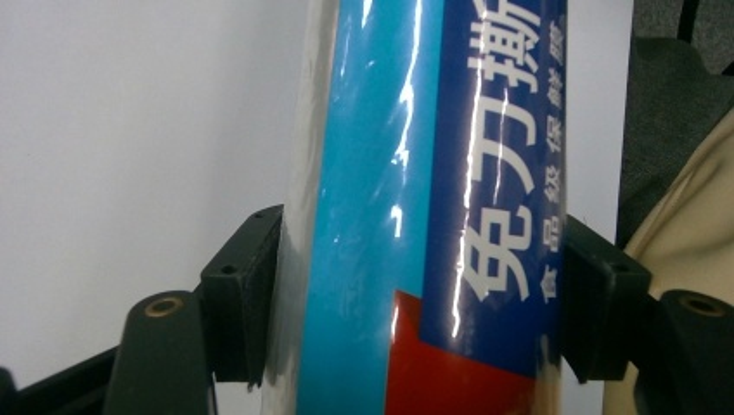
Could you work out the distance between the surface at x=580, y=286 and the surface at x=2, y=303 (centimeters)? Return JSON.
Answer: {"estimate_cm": 23.0}
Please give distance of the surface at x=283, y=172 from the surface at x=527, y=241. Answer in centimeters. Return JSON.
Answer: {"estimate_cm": 13.2}
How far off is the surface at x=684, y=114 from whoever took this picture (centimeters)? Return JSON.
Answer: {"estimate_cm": 22.9}
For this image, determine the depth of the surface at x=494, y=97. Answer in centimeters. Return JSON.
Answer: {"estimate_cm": 6.5}
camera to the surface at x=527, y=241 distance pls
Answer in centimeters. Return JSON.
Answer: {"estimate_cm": 6.5}
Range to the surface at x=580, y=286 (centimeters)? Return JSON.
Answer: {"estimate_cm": 7.5}
